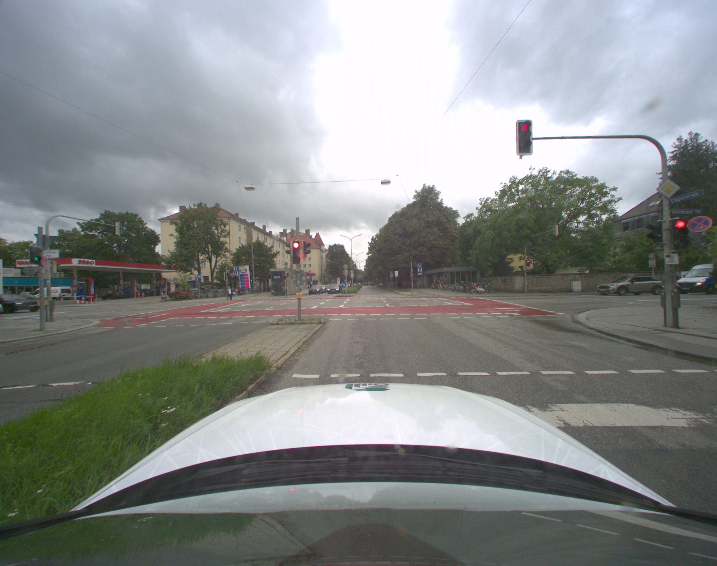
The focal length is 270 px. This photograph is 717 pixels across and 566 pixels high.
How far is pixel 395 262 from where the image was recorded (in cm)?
5477

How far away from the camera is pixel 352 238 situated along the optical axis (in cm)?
5103

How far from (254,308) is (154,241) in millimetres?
64228

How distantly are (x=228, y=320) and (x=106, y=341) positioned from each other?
4.38m

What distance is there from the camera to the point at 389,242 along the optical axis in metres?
47.6

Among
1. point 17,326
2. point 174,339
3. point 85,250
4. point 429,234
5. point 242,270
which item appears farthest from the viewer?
point 85,250

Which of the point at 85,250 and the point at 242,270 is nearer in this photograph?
the point at 242,270

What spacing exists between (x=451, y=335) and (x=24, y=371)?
31.2ft

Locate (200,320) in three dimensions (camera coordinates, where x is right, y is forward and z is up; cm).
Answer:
(-792, 1304, -186)

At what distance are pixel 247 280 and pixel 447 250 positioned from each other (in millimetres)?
36231

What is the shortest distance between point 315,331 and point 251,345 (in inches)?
83.1

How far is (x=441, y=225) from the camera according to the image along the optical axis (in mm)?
48075

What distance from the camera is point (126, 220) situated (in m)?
58.2

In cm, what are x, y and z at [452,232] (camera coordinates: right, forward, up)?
(1617, 4851, 878)

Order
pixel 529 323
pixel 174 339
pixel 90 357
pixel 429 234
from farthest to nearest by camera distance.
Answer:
1. pixel 429 234
2. pixel 529 323
3. pixel 174 339
4. pixel 90 357

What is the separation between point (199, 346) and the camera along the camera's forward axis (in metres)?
6.84

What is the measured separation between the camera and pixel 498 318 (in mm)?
10611

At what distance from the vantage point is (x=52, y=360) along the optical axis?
6.25 metres

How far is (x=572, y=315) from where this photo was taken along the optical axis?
1089 cm

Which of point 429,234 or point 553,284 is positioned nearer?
point 553,284

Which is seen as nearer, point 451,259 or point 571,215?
point 571,215

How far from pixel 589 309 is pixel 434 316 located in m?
8.01

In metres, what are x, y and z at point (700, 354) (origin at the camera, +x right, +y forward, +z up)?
(6.61, 5.26, -1.42)
